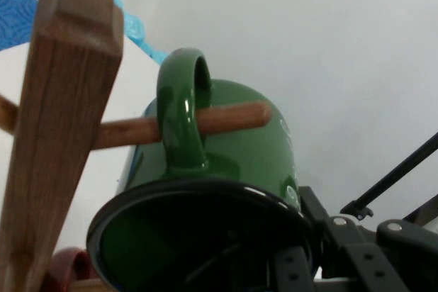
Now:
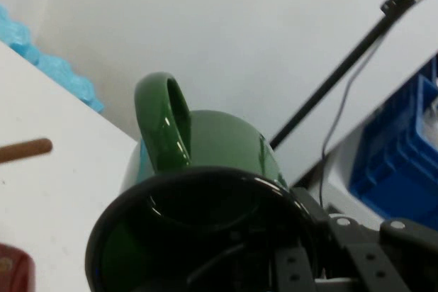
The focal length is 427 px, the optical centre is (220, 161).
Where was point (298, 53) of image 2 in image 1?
[433, 64]
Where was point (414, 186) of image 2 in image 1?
out of view
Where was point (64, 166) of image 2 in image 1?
hidden
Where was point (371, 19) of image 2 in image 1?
out of view
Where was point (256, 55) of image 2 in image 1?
[381, 65]
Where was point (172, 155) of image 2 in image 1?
moved
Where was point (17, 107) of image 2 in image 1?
[132, 98]
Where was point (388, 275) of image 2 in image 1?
on the gripper
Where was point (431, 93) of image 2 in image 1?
out of view
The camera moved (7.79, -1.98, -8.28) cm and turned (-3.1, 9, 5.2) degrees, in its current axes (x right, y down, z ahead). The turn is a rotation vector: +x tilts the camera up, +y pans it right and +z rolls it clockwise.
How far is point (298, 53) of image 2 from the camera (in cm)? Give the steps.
Match in image 1: (433, 64)
Lens distortion: small
With the camera's turn undone = (433, 64) rotated by (3.1, -9, -5.2) degrees = (347, 31)
Shift in x = 347 - 298 = 49 px
Pixels from centre = 347 - 220 = 127 px
Depth = (focal length * move right - pixels from centre * move ahead) / shift = (427 * 7.79 - 127 * (-8.28)) / 49 = (3326.33 - (-1051.56)) / 49 = 4377.89 / 49 = 89.3 cm
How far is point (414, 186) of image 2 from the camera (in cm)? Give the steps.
Match in image 1: out of view, so can't triangulate
Depth ≈ 98.3 cm
